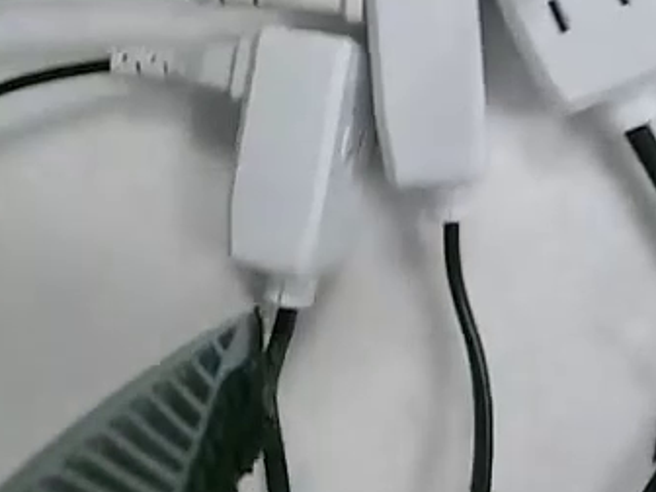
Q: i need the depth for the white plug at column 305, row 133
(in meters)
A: 0.168 meters.
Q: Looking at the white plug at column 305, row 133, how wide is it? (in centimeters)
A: 2.4 centimeters.
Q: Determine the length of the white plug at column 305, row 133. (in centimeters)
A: 5.5 centimeters.
